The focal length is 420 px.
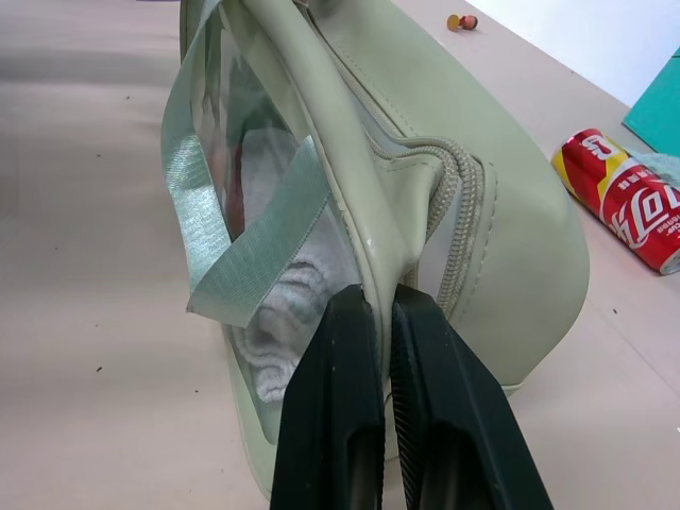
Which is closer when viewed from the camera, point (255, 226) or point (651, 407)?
point (255, 226)

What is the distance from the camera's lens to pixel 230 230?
0.586 feet

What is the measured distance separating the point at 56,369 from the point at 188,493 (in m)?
0.09

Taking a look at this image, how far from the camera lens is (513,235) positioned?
10.1 cm

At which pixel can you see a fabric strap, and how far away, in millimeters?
(241, 240), 132 millimeters

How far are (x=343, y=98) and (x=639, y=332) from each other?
0.994 ft

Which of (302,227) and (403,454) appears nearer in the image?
(403,454)

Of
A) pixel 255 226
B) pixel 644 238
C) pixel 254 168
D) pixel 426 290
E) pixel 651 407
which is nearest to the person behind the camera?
pixel 426 290

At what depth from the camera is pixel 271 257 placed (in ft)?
0.42

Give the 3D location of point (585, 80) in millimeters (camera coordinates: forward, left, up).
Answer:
(640, -390, 271)

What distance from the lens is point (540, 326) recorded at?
11.8 centimetres

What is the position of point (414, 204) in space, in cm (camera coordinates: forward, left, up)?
(9.6, -1.9, 1.2)

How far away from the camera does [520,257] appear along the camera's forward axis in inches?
4.06

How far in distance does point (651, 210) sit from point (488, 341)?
0.31 m

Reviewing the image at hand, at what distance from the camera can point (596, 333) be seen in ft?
0.94

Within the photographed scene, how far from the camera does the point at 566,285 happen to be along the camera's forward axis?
0.364 feet

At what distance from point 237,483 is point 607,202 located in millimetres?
359

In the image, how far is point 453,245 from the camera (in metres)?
0.10
